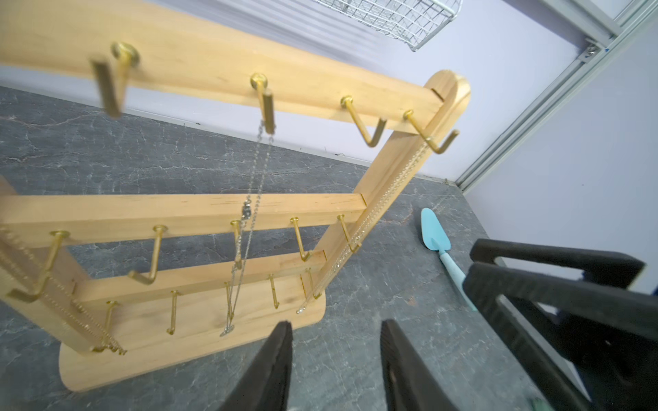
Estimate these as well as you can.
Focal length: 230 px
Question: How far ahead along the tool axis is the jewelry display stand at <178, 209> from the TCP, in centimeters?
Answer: around 5.4 cm

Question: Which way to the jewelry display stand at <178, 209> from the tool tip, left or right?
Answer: left

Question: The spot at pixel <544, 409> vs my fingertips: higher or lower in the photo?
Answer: lower

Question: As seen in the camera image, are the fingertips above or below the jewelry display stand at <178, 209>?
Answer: below

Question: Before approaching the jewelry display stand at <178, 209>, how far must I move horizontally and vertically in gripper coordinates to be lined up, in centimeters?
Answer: 8.8 cm to the left / 2.5 cm up

